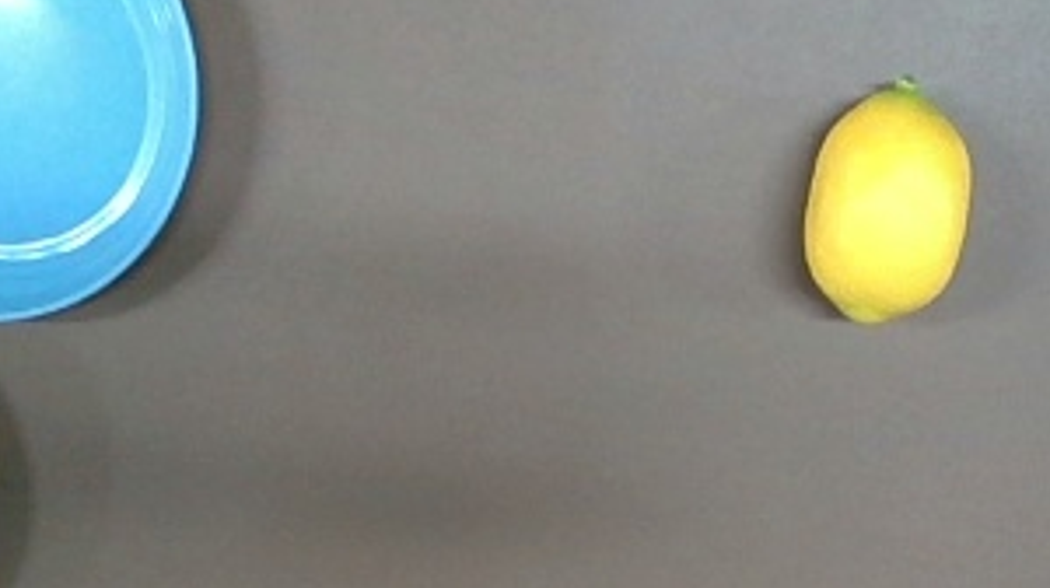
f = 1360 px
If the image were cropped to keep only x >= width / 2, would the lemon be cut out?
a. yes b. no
b
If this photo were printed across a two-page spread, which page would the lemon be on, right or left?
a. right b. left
a
